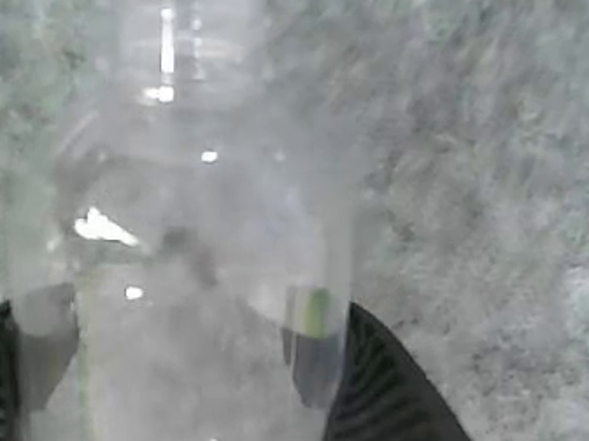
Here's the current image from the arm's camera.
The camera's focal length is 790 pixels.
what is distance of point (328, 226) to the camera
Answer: I'd say 12.2 cm.
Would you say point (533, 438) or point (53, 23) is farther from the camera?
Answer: Point (533, 438) is the farther one.
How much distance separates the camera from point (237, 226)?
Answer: Around 11.5 cm.
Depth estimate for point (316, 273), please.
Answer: 12.2 cm, roughly.
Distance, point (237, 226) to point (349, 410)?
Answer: About 3.0 cm apart.
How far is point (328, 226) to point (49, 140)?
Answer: Just about 4.4 cm.
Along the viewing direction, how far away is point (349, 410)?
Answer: The depth is 10.4 cm.
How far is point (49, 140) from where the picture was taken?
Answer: Close to 11.1 cm.
